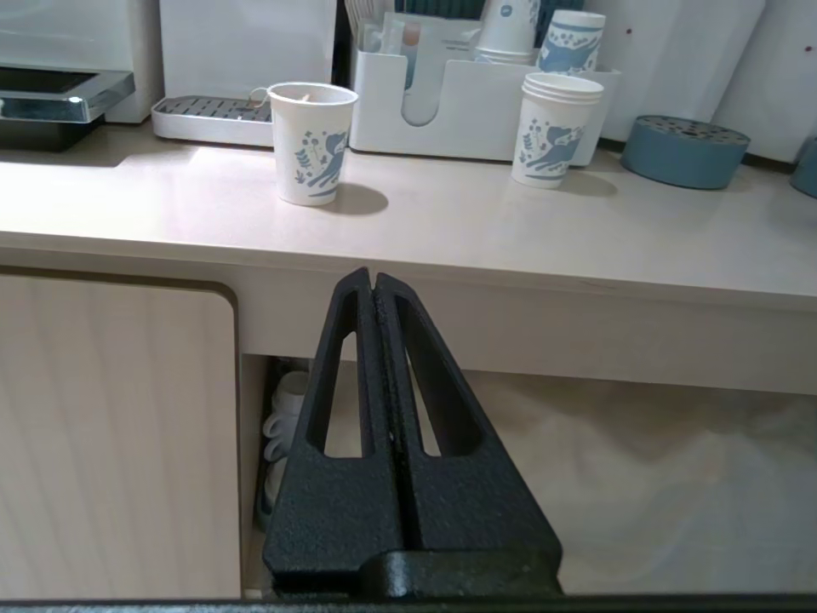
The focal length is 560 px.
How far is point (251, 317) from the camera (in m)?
0.454
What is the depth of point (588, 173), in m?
0.629
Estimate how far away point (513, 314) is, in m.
0.444
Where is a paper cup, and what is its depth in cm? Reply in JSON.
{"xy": [311, 105], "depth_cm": 42.9}
